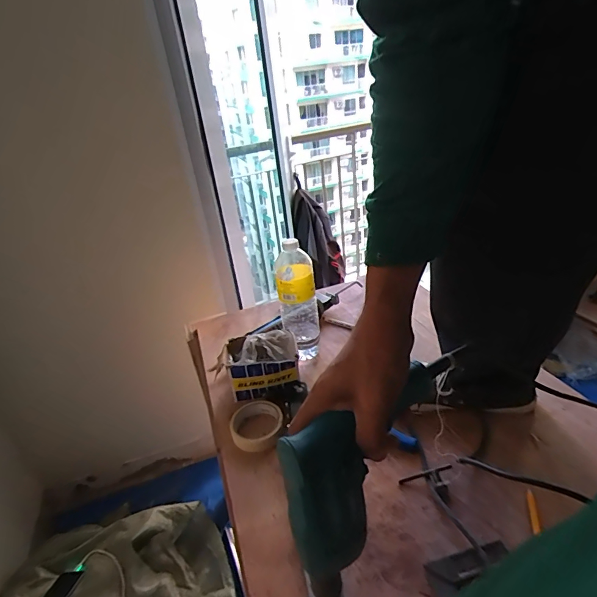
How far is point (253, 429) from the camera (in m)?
0.671
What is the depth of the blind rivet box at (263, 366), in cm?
77.0
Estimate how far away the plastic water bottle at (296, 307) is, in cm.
81.7
